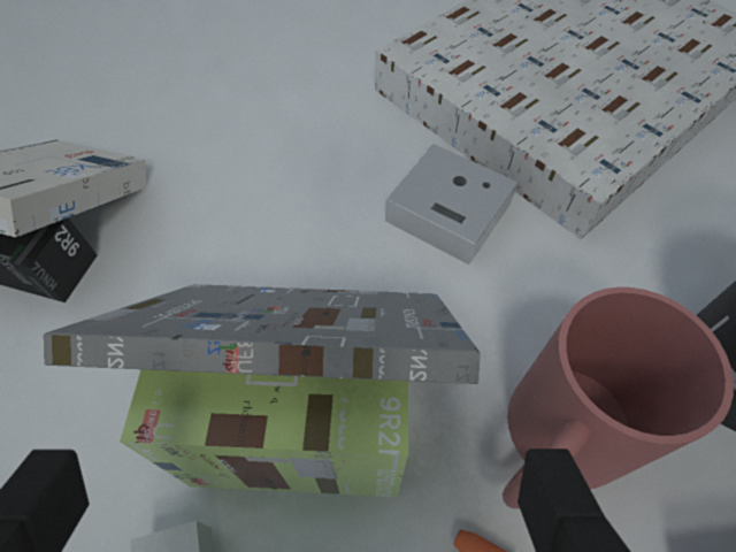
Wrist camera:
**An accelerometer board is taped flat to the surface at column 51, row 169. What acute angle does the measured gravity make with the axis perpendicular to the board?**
34°

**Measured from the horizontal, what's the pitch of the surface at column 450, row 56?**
0°

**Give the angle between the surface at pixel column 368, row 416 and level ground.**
0°

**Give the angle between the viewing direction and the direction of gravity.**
32°

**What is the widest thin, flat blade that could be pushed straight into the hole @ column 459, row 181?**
1 centimetre

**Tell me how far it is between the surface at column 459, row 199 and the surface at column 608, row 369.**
14 centimetres

